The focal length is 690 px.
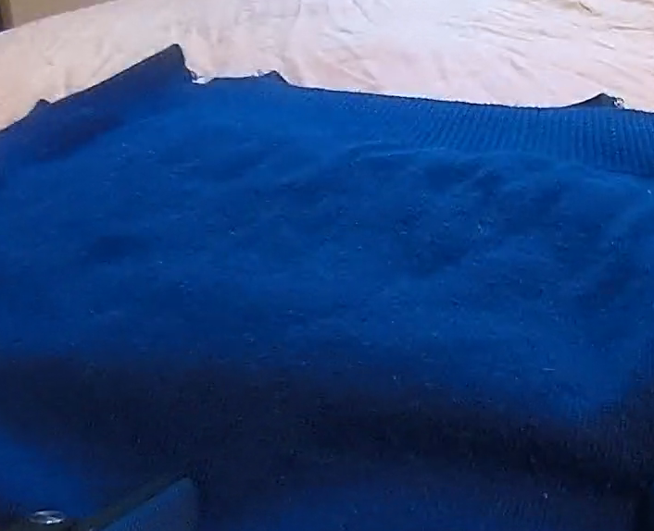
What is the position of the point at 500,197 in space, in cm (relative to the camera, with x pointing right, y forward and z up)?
(6.0, 23.6, 2.4)

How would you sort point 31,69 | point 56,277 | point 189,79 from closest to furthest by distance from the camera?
point 56,277 → point 189,79 → point 31,69

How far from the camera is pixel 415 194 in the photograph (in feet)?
0.79

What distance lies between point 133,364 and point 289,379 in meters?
0.04

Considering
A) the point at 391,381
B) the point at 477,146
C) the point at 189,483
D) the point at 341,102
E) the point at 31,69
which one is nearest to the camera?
the point at 189,483

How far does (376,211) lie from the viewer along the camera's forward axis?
0.23 meters

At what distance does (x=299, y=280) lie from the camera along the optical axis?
19.4 cm

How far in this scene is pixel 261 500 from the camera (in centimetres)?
14.2

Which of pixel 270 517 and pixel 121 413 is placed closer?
pixel 270 517

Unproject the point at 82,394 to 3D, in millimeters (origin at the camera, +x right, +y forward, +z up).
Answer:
(-63, 166, -31)

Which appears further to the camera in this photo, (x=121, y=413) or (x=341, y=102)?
(x=341, y=102)

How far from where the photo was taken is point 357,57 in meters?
0.42

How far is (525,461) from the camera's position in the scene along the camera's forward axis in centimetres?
13.6

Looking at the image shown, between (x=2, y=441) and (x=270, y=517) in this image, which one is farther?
(x=2, y=441)

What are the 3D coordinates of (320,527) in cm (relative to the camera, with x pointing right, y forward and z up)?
(-0.2, 13.6, -5.4)

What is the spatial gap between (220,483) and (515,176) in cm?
15.9

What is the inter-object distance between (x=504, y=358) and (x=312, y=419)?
46 mm

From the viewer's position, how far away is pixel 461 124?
29.8 cm

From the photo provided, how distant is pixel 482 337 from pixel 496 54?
0.31 meters

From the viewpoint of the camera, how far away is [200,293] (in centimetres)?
19.1

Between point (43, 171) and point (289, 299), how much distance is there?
0.18m

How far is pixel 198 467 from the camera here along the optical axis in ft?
0.49

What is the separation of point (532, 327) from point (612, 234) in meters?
0.06
